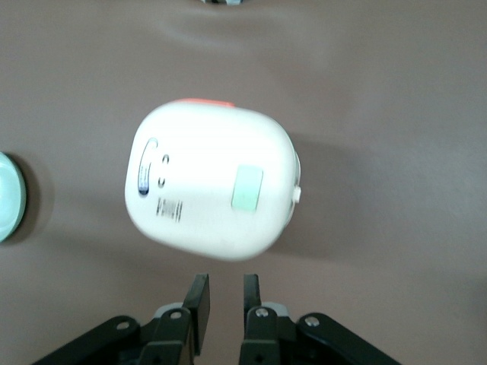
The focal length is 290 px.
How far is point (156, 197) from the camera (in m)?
0.312
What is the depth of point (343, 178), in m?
0.437
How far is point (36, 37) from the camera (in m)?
0.597
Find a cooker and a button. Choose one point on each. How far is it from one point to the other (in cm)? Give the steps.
Cooker: at (209, 187), depth ≈ 30.0 cm
Button: at (248, 188), depth ≈ 29.5 cm
Difference across the image ≈ 4.0 cm
Depth difference = 30.0 - 29.5 = 0.5 cm
Distance = √(difference across the image² + depth difference²) = √(4.0² + 0.5²) = 4.0 cm
